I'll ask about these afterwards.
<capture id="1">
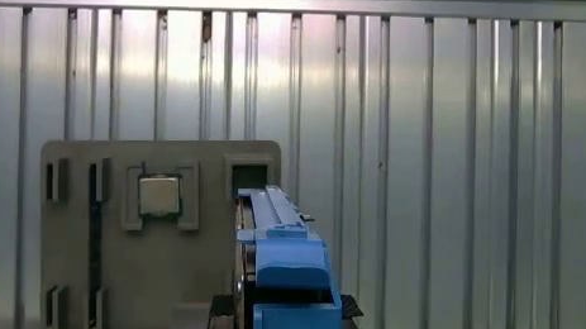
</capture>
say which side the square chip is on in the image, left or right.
left
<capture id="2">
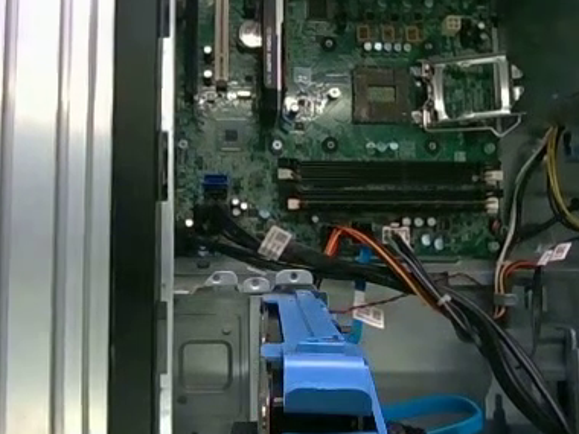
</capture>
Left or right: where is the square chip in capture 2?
right
